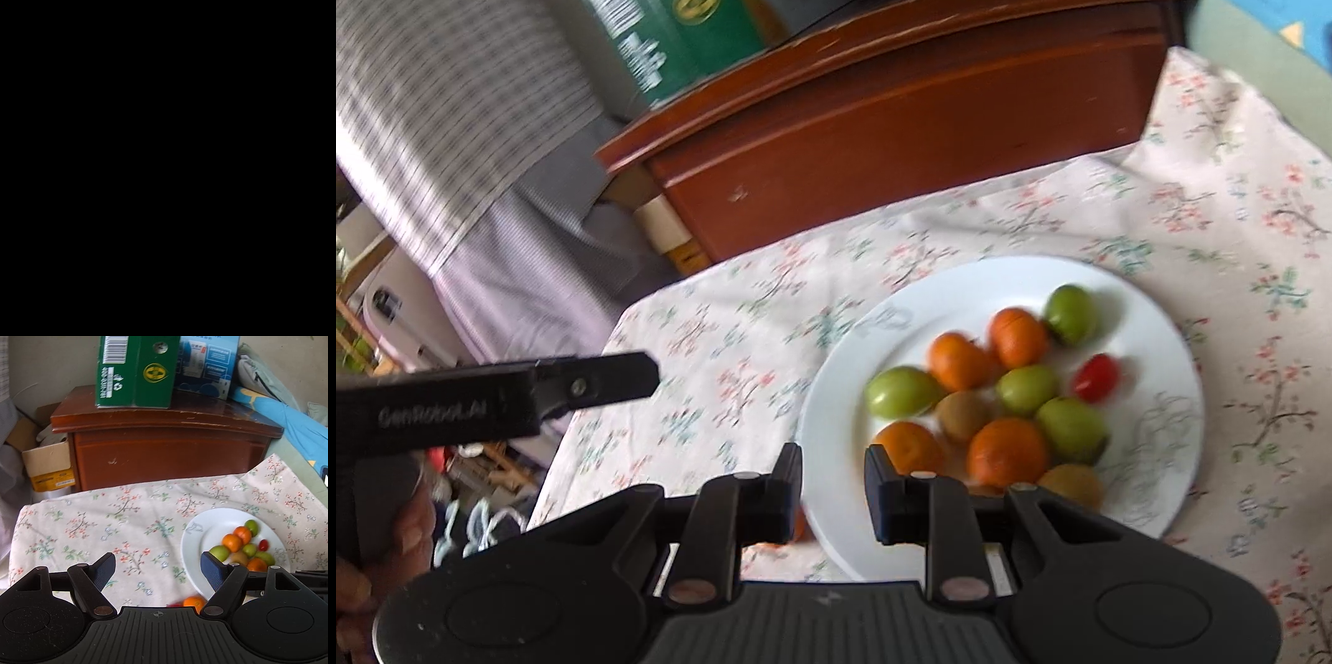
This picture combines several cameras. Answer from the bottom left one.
The depth at the blue bedding seen at <310, 437> is 312 mm.
The image puts the wooden nightstand seen at <166, 449> at a depth of 343 mm.
Comparing the white plate seen at <193, 550> with the point at <136, 642>, the object at greater depth is the white plate seen at <193, 550>.
The floral cloth seen at <108, 517> lies at a distance from the blue bedding seen at <310, 437> of about 460 mm.
Of the blue box seen at <209, 364> and the point at <175, 522>, the one nearer the lens is the point at <175, 522>.
Judging by eye, the green carton seen at <133, 371> is 221 mm from the camera.
The camera sees the point at <222, 545> at a depth of 270 mm.
Depth comparison of the point at <17, 463> and the point at <139, 365>: the farther is the point at <17, 463>.
